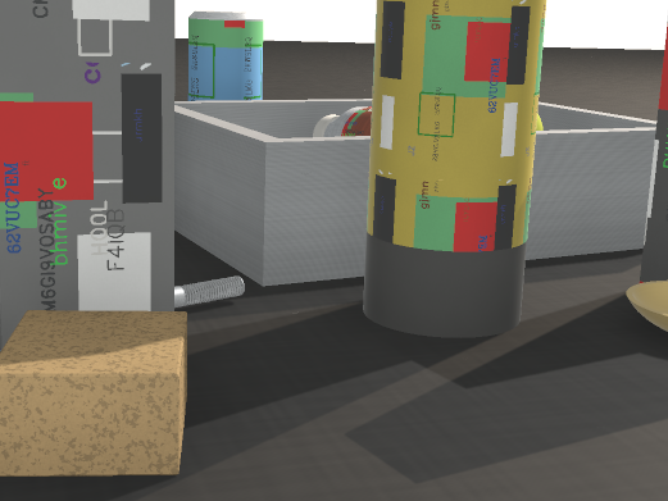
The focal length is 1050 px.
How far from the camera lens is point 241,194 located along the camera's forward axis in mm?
560

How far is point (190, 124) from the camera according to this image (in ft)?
2.05

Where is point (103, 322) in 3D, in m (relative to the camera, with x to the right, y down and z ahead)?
(-0.081, 0.025, 0.367)

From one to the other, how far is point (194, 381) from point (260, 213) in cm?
15.0

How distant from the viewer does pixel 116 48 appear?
1.218 feet

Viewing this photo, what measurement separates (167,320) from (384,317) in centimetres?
14.0

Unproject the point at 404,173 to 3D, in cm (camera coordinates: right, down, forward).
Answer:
(3.1, -3.4, 46.3)

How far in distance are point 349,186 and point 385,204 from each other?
0.272 ft

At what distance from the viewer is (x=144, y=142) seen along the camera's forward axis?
38.2cm

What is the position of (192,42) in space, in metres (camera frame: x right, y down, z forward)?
(-0.099, -0.146, 0.735)

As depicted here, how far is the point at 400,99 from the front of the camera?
45.8cm

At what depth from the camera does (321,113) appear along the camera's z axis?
2.448 ft

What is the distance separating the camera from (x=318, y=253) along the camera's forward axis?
0.56m

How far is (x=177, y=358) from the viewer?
33.4 centimetres

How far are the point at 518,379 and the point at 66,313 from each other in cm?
17.9

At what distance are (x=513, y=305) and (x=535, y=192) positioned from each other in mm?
145

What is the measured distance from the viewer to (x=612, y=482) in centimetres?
33.4

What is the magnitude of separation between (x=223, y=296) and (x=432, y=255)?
0.352 ft
